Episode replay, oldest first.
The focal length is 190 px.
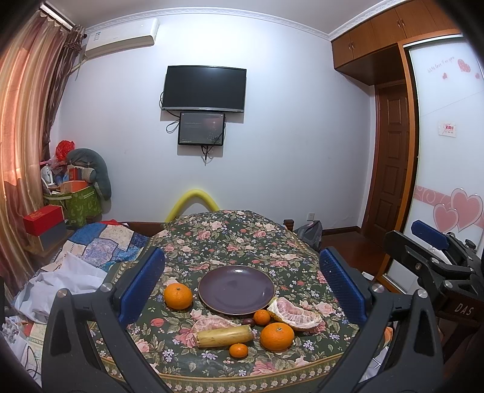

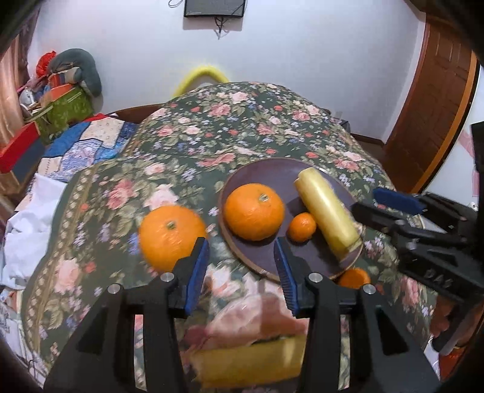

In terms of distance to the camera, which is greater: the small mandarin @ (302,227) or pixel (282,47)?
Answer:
pixel (282,47)
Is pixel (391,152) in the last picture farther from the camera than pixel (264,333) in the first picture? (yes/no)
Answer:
yes
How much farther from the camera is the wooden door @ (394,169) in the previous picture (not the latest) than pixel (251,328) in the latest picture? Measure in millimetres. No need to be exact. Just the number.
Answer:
1471
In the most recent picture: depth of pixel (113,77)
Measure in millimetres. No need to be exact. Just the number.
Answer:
953
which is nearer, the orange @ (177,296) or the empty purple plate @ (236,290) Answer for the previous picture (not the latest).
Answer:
orange
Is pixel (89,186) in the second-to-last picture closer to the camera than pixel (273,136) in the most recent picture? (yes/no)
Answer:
no
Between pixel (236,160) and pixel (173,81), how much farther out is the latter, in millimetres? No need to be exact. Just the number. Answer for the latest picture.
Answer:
829
